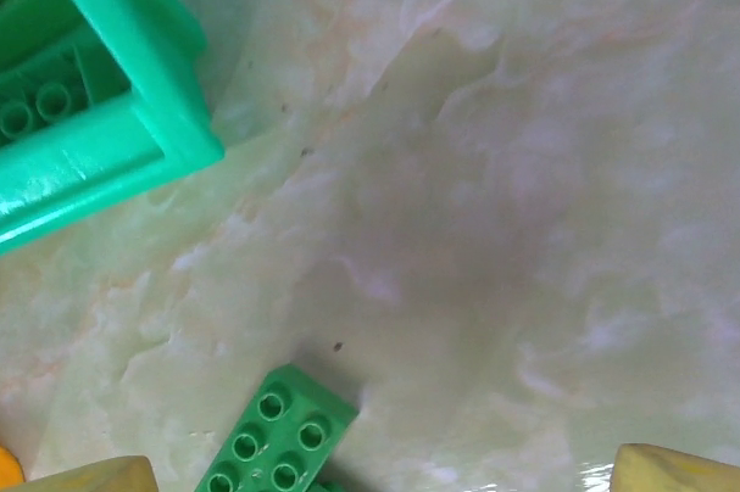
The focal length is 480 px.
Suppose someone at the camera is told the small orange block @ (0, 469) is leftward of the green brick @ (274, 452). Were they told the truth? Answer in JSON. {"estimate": "yes"}
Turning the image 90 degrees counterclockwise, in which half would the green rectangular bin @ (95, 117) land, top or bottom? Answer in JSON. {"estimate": "bottom"}
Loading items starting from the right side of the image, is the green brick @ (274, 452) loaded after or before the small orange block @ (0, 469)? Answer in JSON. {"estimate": "before"}
